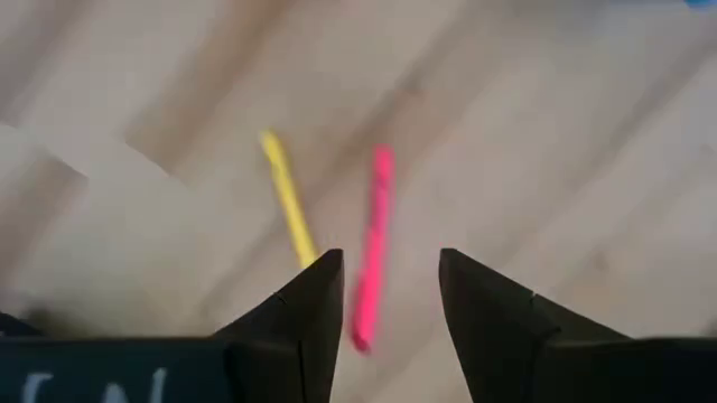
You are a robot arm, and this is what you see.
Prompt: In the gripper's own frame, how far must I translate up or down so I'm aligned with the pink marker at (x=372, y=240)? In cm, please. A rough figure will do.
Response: 4 centimeters down.

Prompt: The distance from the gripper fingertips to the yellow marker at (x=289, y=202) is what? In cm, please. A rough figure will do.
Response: 11 centimeters.

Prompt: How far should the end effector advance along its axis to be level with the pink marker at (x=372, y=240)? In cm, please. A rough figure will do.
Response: Roughly 11 centimeters.

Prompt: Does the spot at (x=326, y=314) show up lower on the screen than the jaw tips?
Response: Yes.

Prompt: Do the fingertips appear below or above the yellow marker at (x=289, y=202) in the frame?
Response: Below.

